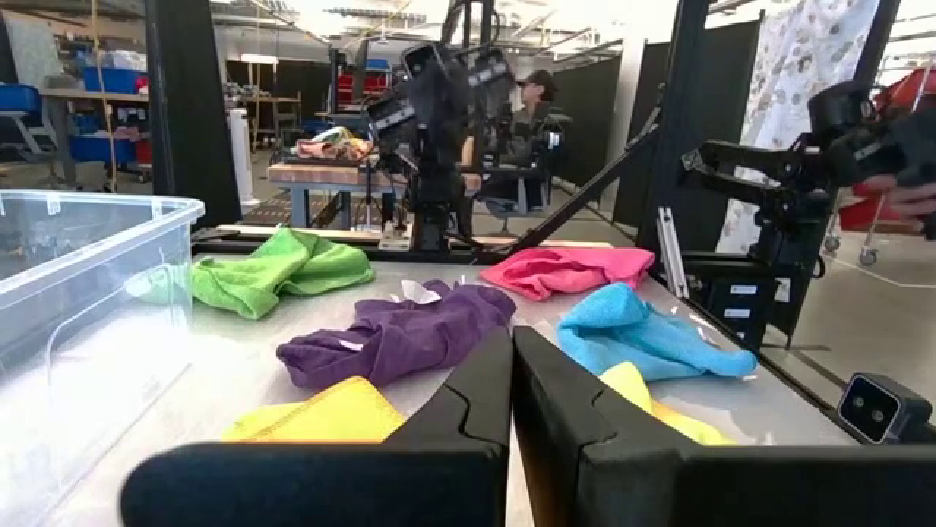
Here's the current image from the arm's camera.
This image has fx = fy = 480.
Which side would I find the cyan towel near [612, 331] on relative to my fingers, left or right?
Right.
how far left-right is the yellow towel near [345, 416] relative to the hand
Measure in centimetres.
Left 9.1 centimetres.
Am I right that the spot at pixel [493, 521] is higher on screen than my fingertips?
No.
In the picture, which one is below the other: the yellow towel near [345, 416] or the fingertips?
The yellow towel near [345, 416].
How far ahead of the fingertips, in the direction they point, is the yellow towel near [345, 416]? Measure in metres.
0.154 metres.
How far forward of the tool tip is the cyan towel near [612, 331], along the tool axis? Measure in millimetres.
352 millimetres.
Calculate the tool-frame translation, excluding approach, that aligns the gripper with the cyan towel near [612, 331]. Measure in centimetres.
Right 13.7 centimetres and down 17.9 centimetres.
